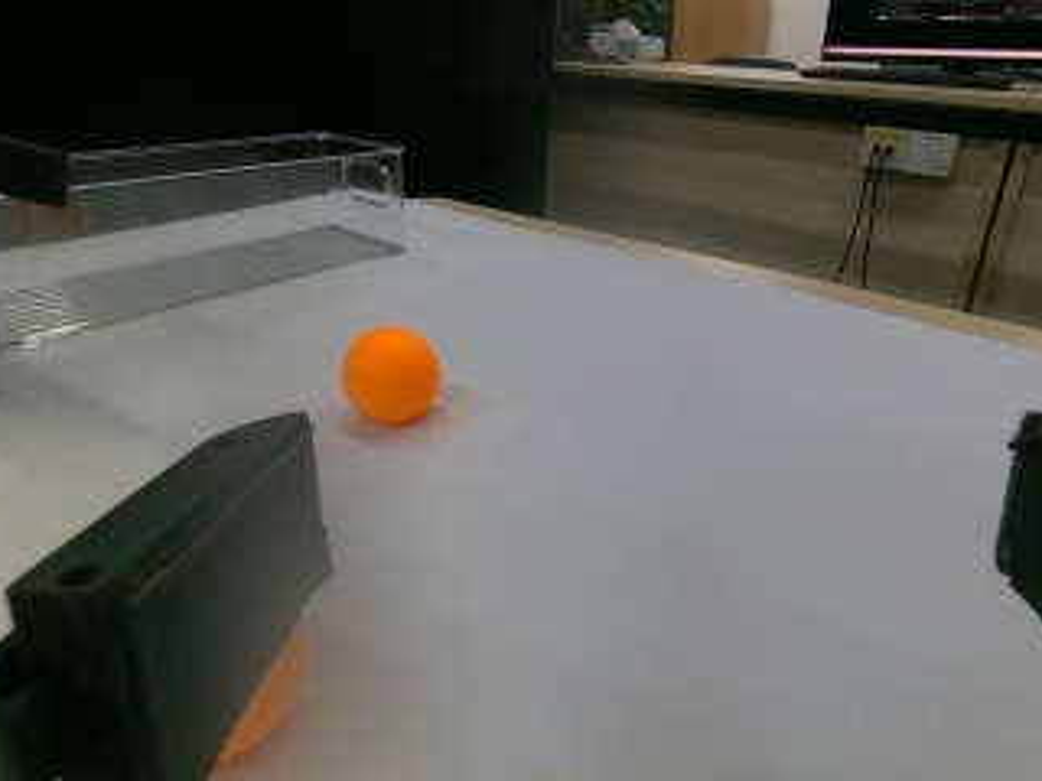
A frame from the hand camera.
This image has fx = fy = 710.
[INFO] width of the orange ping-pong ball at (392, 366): 38 millimetres
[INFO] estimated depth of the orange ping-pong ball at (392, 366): 278 millimetres
